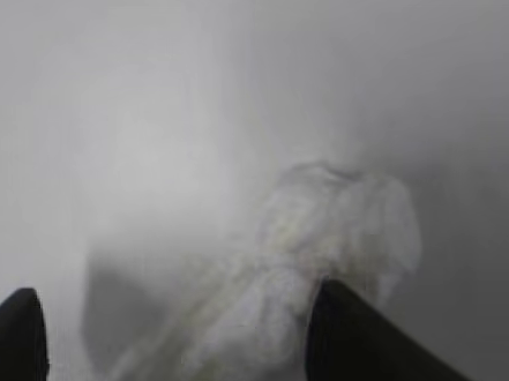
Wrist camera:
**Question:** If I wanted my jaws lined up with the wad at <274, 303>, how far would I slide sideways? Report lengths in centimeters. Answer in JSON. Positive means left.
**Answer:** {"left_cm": -2.0}

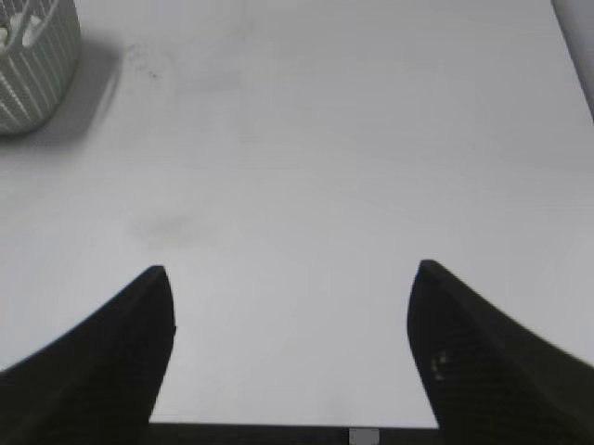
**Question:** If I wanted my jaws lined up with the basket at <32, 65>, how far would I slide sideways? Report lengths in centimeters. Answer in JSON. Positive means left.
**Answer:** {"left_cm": 20.5}

